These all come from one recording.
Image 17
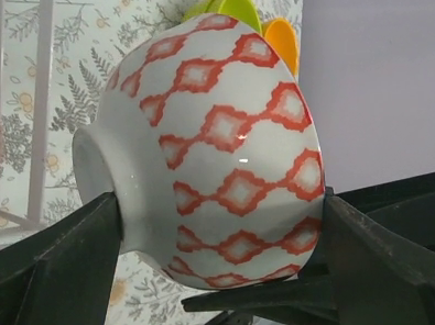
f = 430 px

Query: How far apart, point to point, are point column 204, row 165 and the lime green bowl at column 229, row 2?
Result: 40.7 centimetres.
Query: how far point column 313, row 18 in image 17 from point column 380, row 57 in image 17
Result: 14.9 centimetres.
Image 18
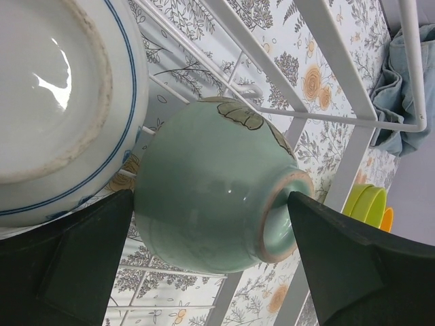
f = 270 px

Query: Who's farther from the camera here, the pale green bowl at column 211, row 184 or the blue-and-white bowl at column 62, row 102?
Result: The pale green bowl.
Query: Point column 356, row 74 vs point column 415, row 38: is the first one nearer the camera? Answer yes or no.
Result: No.
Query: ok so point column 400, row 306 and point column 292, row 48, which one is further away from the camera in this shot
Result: Point column 292, row 48.
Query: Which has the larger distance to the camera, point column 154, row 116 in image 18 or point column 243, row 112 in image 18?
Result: Point column 154, row 116 in image 18.
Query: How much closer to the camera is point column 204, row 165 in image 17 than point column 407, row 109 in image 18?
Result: 32.6 centimetres.
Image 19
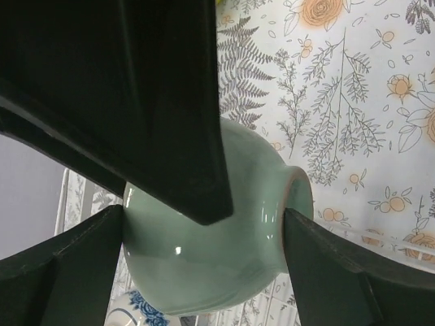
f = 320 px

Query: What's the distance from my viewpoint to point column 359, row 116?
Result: 30.7 centimetres.
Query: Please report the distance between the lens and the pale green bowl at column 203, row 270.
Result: 13.5 centimetres.
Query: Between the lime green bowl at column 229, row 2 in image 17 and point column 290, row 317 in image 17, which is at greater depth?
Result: The lime green bowl at column 229, row 2 in image 17.
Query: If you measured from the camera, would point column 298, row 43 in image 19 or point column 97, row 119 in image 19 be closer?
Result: Point column 97, row 119 in image 19.
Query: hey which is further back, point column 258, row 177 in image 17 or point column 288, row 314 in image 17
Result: Point column 288, row 314 in image 17.
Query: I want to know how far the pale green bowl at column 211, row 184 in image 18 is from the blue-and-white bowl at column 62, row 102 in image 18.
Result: 6.8 centimetres.
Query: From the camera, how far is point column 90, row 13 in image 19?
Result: 7.3 centimetres.
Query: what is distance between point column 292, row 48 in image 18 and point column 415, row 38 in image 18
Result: 18.6 centimetres.
